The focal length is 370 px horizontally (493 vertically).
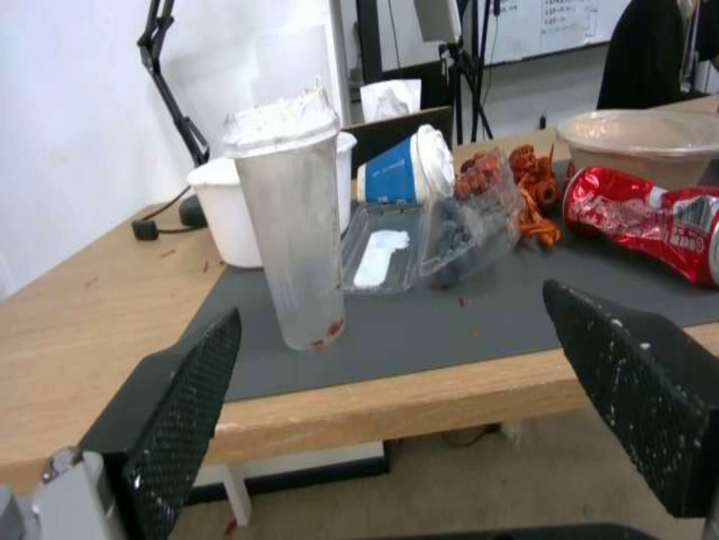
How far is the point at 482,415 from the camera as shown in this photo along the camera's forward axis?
24.9cm

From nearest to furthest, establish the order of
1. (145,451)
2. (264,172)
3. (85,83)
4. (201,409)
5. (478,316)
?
(145,451) → (201,409) → (264,172) → (478,316) → (85,83)

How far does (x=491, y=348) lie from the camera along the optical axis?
27.2 centimetres

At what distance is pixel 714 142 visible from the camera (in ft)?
1.144

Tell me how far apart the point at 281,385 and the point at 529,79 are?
297.3 centimetres

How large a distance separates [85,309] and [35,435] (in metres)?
0.206

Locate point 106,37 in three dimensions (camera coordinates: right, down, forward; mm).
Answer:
(-534, -375, 764)

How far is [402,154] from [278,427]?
35.6cm

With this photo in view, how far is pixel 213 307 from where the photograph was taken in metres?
0.399

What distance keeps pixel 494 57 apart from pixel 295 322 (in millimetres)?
2626

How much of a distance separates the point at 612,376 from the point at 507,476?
117.9 cm

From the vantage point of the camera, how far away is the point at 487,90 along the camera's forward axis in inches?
106.42

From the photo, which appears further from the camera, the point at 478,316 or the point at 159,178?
the point at 159,178

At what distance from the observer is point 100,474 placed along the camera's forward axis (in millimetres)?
66

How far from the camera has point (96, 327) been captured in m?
0.415

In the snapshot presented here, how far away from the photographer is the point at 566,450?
1.141m

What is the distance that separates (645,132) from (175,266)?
626 mm

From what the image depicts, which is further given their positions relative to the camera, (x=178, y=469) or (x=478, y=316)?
(x=478, y=316)

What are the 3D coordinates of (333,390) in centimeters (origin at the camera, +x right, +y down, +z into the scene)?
(-1.8, 6.5, 27.1)

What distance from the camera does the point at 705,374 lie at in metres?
0.071

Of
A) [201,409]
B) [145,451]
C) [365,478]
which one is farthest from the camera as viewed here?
[365,478]

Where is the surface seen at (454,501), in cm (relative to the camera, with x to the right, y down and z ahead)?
(28.7, 50.6, 107.2)

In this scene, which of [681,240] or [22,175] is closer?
[681,240]
